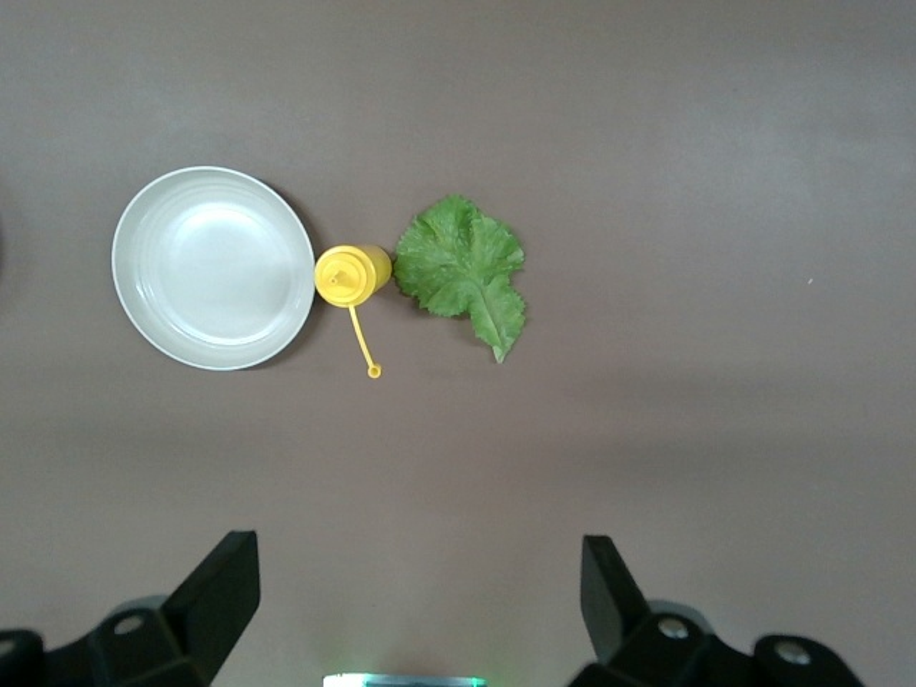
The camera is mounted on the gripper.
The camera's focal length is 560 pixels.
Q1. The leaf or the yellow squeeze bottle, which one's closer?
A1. The yellow squeeze bottle.

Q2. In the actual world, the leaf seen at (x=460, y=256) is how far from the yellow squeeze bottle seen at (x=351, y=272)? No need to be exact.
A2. 163 millimeters.

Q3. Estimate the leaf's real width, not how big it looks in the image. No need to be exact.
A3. 141 millimeters.

